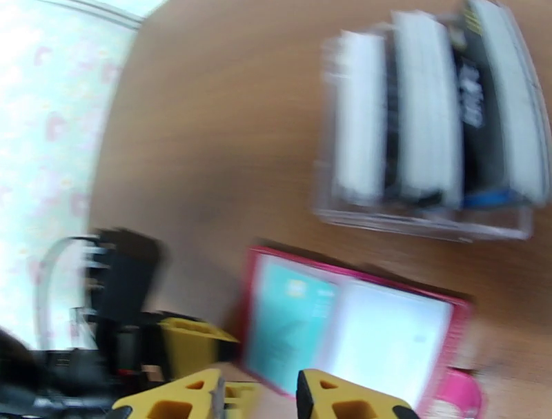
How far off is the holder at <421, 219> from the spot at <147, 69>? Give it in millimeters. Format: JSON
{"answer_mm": 437}
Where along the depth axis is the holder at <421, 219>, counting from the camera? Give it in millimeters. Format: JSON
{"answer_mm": 149}
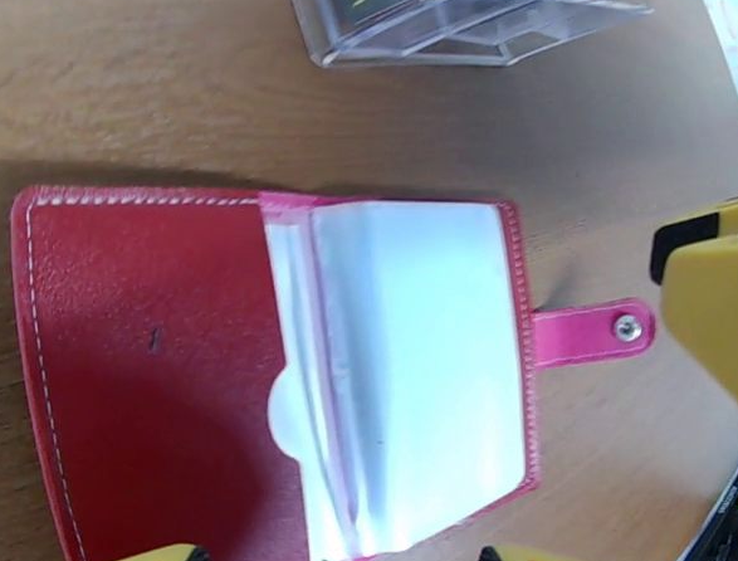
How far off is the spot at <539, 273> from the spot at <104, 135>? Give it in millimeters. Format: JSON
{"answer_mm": 150}
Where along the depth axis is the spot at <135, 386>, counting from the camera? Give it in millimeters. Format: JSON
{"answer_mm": 99}
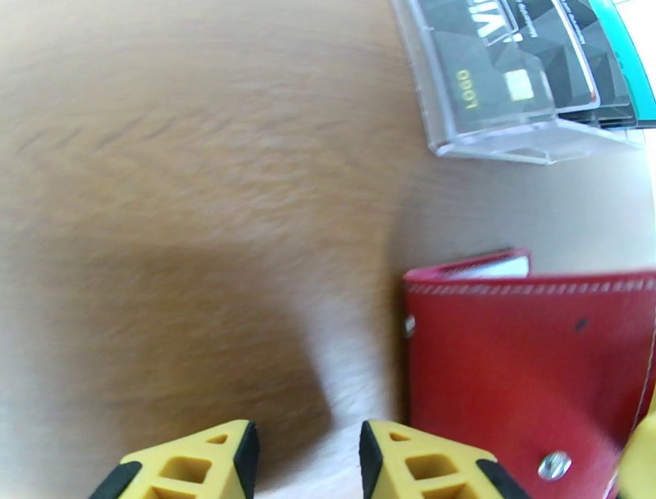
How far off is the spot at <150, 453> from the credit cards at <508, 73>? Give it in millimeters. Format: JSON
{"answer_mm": 154}
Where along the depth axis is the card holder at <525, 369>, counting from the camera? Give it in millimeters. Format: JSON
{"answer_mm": 67}
